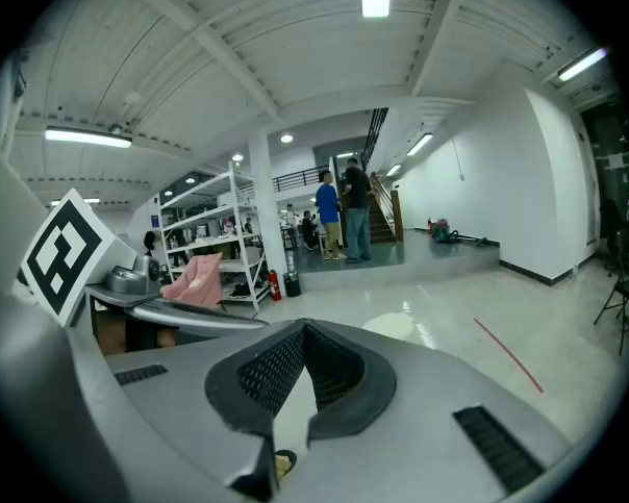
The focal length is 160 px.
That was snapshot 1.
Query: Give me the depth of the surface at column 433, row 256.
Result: Approximately 7 feet
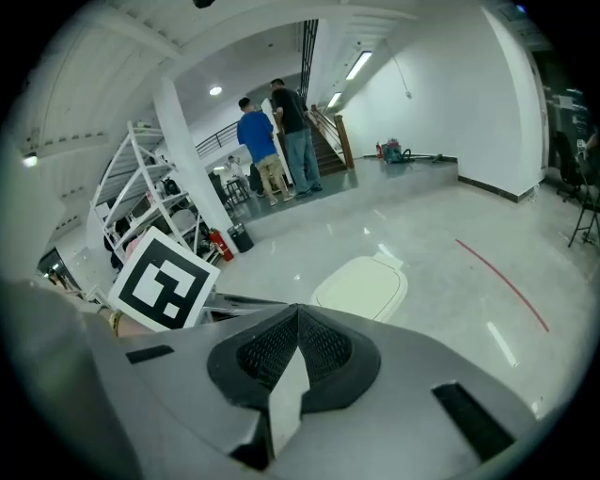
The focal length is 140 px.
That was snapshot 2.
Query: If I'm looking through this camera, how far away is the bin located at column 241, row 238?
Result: Approximately 6 feet
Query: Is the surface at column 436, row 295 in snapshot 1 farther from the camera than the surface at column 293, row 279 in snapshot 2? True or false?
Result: True
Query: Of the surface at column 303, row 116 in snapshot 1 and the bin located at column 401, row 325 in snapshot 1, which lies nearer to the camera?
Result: The bin located at column 401, row 325 in snapshot 1
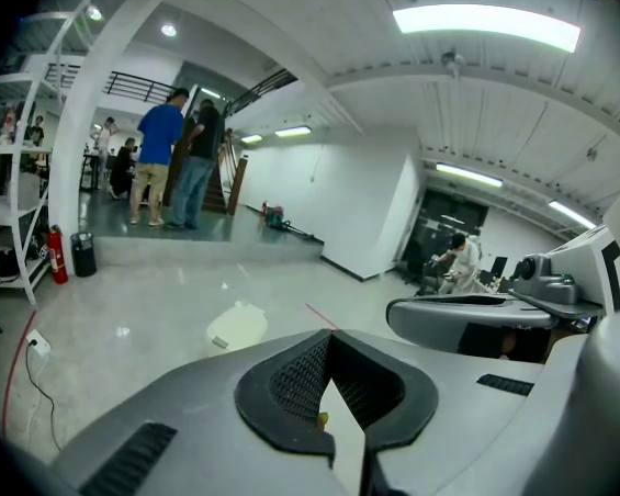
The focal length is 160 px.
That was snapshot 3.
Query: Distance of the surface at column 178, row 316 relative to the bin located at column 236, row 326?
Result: Approximately 2 feet
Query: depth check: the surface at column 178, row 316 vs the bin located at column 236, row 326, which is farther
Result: The surface at column 178, row 316
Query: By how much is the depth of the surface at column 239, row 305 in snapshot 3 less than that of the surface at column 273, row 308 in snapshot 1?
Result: 2 feet
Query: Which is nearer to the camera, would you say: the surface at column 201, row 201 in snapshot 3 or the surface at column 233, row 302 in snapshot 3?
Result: The surface at column 233, row 302 in snapshot 3
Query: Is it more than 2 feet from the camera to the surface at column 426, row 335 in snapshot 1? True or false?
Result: True
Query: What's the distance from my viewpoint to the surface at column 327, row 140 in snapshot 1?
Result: Approximately 22 feet
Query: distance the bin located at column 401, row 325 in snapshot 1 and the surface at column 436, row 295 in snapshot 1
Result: Approximately 4 feet
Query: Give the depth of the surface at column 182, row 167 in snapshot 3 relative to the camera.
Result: Approximately 5 feet
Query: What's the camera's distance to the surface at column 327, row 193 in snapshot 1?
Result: Approximately 8 feet
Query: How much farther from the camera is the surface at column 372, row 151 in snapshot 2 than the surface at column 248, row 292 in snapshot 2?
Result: Approximately 8 feet
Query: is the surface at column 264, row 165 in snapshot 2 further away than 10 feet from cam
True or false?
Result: False
